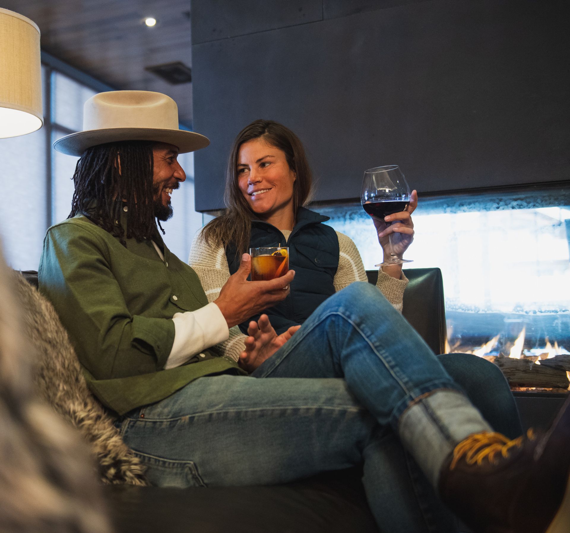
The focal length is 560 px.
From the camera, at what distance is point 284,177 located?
83.3 inches

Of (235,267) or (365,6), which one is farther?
(365,6)

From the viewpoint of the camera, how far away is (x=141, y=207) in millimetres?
1443

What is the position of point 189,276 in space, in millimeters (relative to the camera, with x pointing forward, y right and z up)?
(1543, -265, -28)

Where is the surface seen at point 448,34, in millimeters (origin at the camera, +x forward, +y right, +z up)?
(2725, 797, 1135)

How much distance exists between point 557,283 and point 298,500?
2156 mm

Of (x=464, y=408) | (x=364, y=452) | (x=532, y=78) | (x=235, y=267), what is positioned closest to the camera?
(x=464, y=408)

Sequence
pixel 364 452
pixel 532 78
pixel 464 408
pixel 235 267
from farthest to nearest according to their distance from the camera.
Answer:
pixel 532 78
pixel 235 267
pixel 364 452
pixel 464 408

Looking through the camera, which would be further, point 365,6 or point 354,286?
point 365,6

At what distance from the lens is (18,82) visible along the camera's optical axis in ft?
6.11

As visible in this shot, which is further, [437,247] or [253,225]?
[437,247]

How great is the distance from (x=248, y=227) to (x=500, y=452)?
1.35 metres

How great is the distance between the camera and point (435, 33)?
274 centimetres

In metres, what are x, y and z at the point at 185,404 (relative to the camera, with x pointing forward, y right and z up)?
(1.07, -0.19, -0.26)

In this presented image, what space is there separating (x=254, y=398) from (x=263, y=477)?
14 cm

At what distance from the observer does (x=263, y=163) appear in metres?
2.08

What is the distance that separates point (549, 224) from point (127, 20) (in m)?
3.42

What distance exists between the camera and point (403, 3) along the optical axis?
2818 mm

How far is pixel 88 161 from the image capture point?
4.93 ft

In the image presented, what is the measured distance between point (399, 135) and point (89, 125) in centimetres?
169

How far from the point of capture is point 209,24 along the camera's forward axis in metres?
3.18

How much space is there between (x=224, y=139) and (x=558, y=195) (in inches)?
67.9

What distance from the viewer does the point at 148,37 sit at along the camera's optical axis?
4.61m
